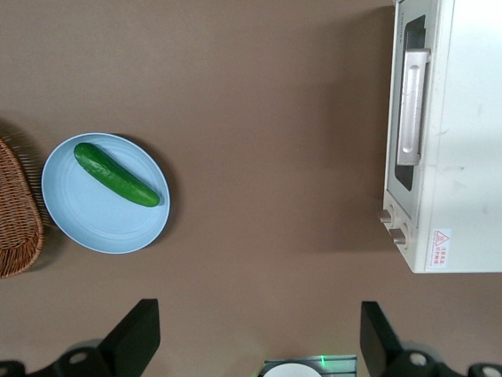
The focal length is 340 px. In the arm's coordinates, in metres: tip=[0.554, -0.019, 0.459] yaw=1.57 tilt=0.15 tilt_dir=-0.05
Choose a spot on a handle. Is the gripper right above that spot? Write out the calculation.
Handle: at (411, 104)
Going straight down, the gripper lands at: (284, 142)
Error right in the image: about 0.152 m
Error up in the image: about 0.071 m
Image right, in the arm's axes = (cos(yaw), sin(yaw)) = (cos(1.57), sin(1.57)) = (0.001, 1.000)
Image up, in the arm's axes = (-sin(yaw), cos(yaw)) = (-1.000, 0.001)
Move = error right * image right + error up * image up = 0.152 * (0.001, 1.000) + 0.071 * (-1.000, 0.001) = (-0.071, 0.152) m
New position = tip + move = (0.554, -0.019) + (-0.071, 0.152) = (0.483, 0.133) m
Length of the move = sqrt((-0.071)^2 + 0.152^2) = 0.168 m
Lined up (within 0.02 m)? 0.168 >= 0.02, so no
